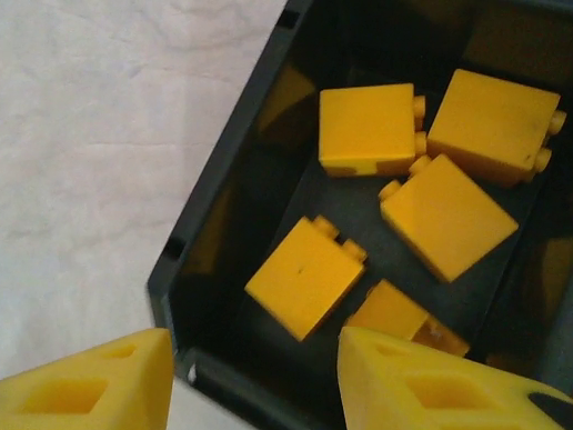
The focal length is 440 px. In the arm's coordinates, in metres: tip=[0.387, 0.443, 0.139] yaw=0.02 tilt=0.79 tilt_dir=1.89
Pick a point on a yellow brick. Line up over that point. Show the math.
Yellow brick: at (310, 272)
Going straight down, the gripper lands at: (316, 334)
Error right in the image: about -0.001 m
Error up in the image: about 0.024 m
Image right, in the arm's axes = (cos(yaw), sin(yaw)) = (cos(0.02), sin(0.02)) = (1.000, 0.020)
Image up, in the arm's axes = (-sin(yaw), cos(yaw)) = (-0.020, 1.000)
Move = error right * image right + error up * image up = -0.001 * (1.000, 0.020) + 0.024 * (-0.020, 1.000) = (-0.001, 0.024) m
New position = tip + move = (0.387, 0.443) + (-0.001, 0.024) = (0.386, 0.467) m
Distance to move = sqrt((-0.001)^2 + 0.024^2) = 0.024 m
Already lined up (within 0.02 m)? 0.024 >= 0.02, so no
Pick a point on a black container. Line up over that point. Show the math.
Black container: at (374, 15)
Going straight down, the gripper lands at: (316, 334)
Error right in the image: about 0.034 m
Error up in the image: about 0.123 m
Image right, in the arm's axes = (cos(yaw), sin(yaw)) = (cos(0.02), sin(0.02)) = (1.000, 0.020)
Image up, in the arm's axes = (-sin(yaw), cos(yaw)) = (-0.020, 1.000)
Move = error right * image right + error up * image up = 0.034 * (1.000, 0.020) + 0.123 * (-0.020, 1.000) = (0.032, 0.124) m
New position = tip + move = (0.387, 0.443) + (0.032, 0.124) = (0.419, 0.567) m
Distance to move = sqrt(0.032^2 + 0.124^2) = 0.128 m
Already lined up (within 0.02 m)? 0.128 >= 0.02, so no
